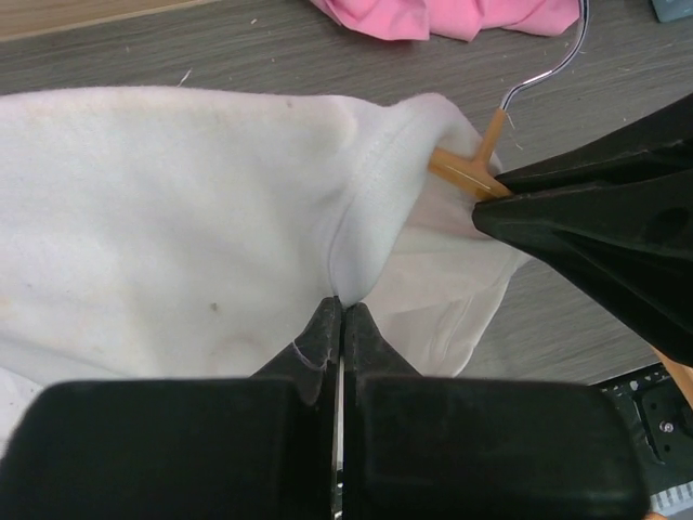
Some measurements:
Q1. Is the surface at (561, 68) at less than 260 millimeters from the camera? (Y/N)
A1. N

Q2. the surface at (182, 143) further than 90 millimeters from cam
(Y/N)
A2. Y

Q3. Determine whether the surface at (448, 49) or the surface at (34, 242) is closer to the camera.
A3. the surface at (34, 242)

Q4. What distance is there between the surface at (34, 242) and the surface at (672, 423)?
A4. 512 millimeters

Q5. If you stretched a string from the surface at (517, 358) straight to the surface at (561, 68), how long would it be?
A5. 290 millimeters

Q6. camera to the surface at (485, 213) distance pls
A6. 144 millimeters

